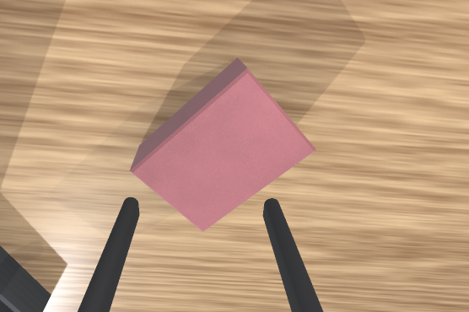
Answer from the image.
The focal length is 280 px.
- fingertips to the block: 35 millimetres
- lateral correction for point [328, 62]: right 67 millimetres
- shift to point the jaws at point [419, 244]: right 157 millimetres, down 87 millimetres
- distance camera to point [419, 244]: 201 millimetres
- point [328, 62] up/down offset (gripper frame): up 43 millimetres
